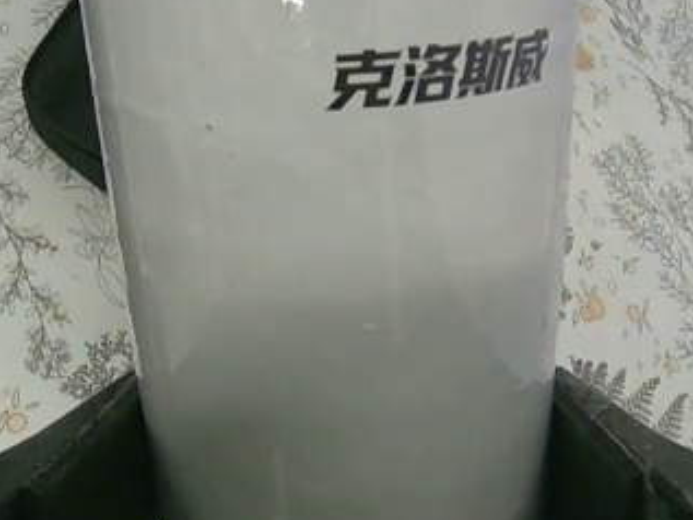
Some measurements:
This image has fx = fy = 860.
Distance from camera to point column 584, row 245 minus distance to point column 95, row 507: what is it? Answer in a sentence. Point column 584, row 245 is more remote from the camera than point column 95, row 507 by 35 cm.
Which of the two, point column 73, row 239 or point column 110, row 25, is further from the camera? Answer in a sentence. Depth comparison of point column 73, row 239 and point column 110, row 25: the farther is point column 73, row 239.
What distance is point column 407, row 197 from the camera at? Answer in a sentence. From the lens, point column 407, row 197 is about 9 cm away.
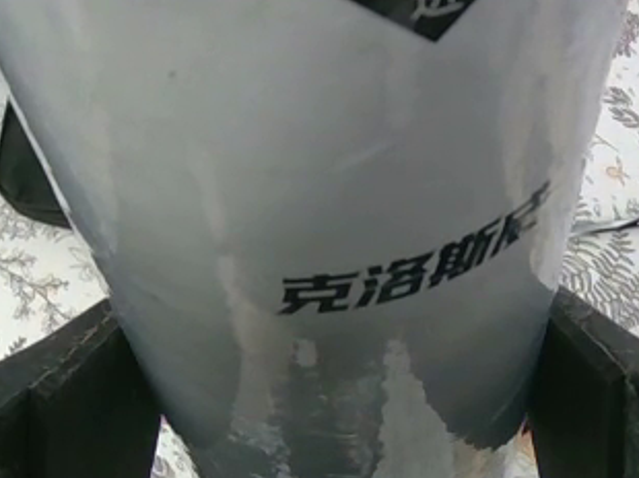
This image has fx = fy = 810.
Distance from camera to point column 188, row 310 minus distance to point column 448, row 122: what is it? Answer in a sentence. Point column 188, row 310 is more remote from the camera than point column 448, row 122 by 2 cm.
What distance is point column 110, row 190 from the camera at? Answer in a sentence. From the lens, point column 110, row 190 is about 8 cm away.
